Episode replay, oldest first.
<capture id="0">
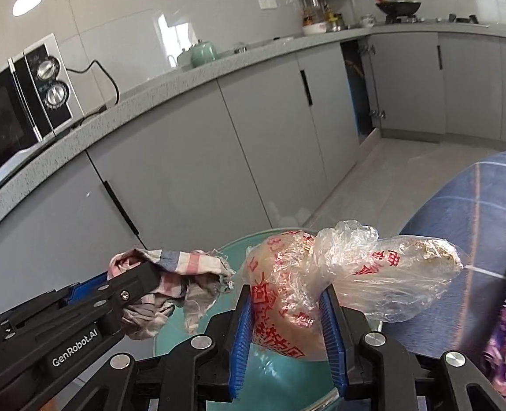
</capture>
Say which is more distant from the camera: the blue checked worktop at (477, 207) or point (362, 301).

blue checked worktop at (477, 207)

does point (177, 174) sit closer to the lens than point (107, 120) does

no

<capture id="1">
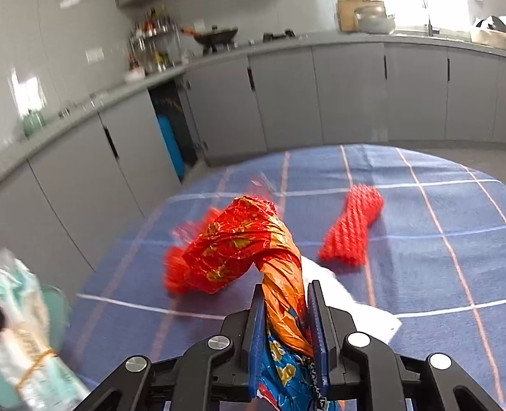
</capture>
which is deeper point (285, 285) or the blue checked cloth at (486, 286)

blue checked cloth at (486, 286)

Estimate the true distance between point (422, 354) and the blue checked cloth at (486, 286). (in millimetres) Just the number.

93

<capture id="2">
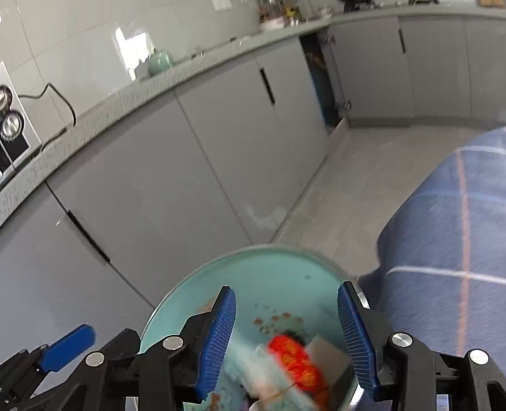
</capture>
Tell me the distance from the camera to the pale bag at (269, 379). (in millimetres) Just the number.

252

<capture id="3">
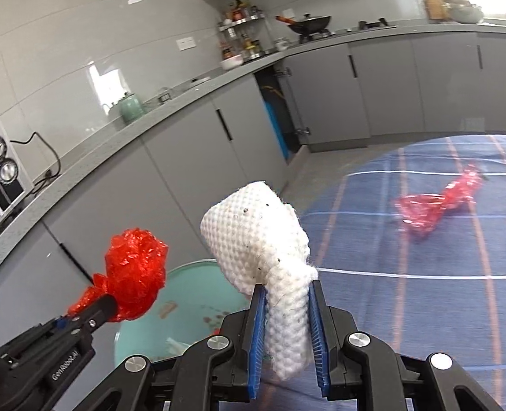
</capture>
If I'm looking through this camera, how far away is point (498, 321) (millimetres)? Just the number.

140

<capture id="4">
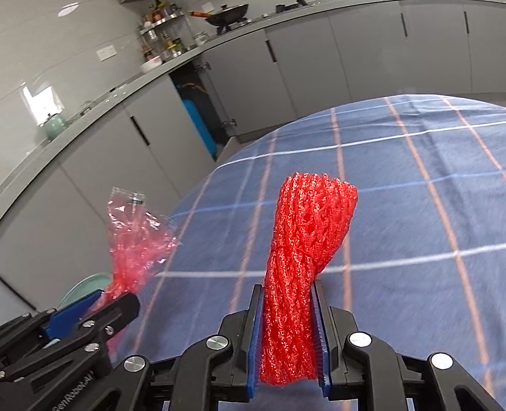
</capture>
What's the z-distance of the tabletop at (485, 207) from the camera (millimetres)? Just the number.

175

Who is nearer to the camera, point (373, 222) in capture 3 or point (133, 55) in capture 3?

point (373, 222) in capture 3

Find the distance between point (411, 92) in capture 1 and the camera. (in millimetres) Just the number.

1368

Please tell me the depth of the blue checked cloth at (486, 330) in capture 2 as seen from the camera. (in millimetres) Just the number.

108

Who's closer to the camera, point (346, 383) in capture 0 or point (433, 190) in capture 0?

point (346, 383) in capture 0

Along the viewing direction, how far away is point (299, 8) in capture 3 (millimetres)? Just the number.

1763

